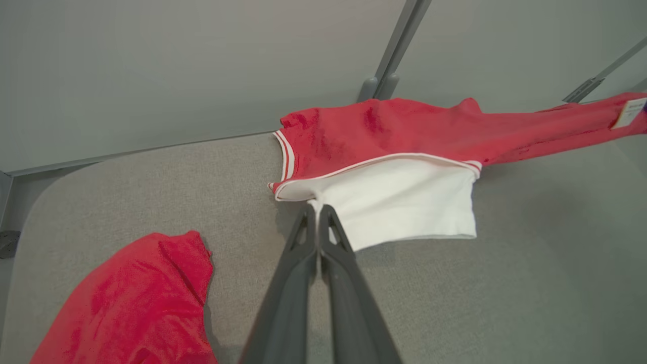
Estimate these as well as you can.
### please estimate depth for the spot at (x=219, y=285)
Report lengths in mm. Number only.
249

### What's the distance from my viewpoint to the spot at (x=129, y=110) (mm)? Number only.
485

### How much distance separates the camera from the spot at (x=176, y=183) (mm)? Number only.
296

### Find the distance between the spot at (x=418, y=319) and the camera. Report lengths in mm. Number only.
275

